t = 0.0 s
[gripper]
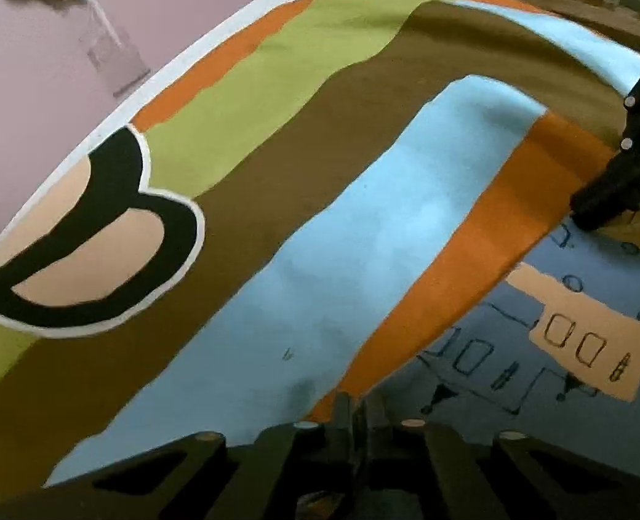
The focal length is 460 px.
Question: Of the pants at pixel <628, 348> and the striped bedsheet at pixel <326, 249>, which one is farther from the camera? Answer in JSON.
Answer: {"estimate": "striped bedsheet"}

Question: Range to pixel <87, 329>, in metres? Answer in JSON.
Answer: {"estimate_m": 0.195}

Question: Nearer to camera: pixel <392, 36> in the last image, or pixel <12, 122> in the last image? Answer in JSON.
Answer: {"estimate": "pixel <12, 122> in the last image"}

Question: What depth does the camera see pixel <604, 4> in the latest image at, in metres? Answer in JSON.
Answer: {"estimate_m": 0.370}

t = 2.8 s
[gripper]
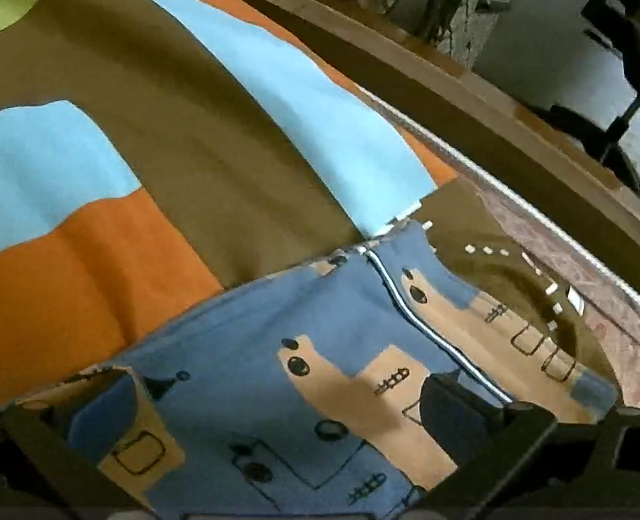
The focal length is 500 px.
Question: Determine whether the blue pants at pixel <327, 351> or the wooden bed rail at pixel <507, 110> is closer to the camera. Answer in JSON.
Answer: {"estimate": "blue pants"}

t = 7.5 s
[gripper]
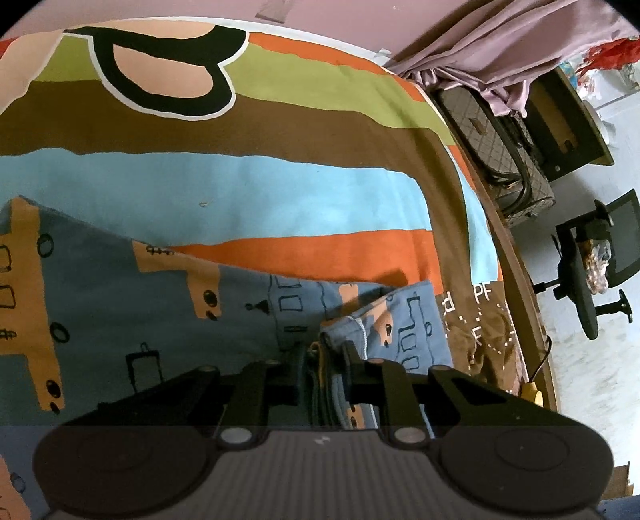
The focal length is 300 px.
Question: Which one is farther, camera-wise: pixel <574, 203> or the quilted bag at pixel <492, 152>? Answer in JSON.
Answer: {"estimate": "pixel <574, 203>"}

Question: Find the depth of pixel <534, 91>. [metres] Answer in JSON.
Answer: {"estimate_m": 0.492}

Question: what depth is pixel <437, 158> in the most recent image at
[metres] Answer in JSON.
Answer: {"estimate_m": 0.320}

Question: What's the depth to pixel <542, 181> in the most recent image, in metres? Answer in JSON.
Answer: {"estimate_m": 0.477}

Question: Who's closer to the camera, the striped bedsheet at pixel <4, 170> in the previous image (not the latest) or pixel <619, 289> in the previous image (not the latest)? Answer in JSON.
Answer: {"estimate": "striped bedsheet at pixel <4, 170> in the previous image (not the latest)"}

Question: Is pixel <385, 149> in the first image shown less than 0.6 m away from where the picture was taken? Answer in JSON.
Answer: {"estimate": true}

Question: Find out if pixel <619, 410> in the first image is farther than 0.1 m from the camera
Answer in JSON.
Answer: {"estimate": true}

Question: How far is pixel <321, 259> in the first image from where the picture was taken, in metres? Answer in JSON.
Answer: {"estimate_m": 0.212}

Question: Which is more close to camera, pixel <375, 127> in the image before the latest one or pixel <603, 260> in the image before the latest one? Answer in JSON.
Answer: {"estimate": "pixel <375, 127> in the image before the latest one"}

